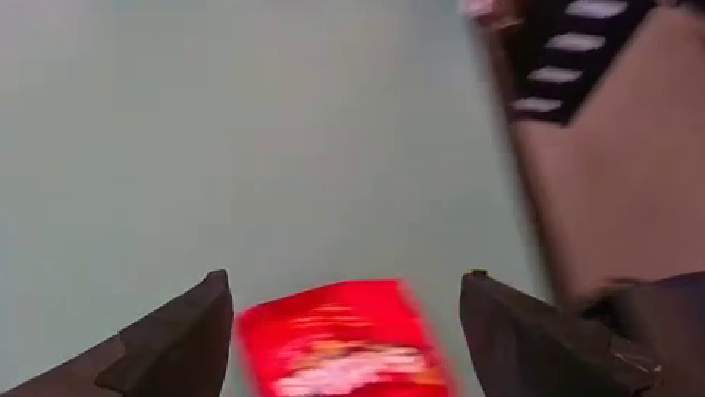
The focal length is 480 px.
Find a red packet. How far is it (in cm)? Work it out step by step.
Pixel: (341, 353)
Opposite edges: (256, 383), (429, 336)
Size in the image = √((429 − 256)² + (383 − 336)²) = 179 px
Actual size ≈ 7.7 cm
Depth = focal length × actual size ÷ size in the image = 480 × 7.7 ÷ 179 = 20.6 cm
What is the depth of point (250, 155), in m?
0.27
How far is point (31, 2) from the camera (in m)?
0.33
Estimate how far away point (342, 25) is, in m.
0.36
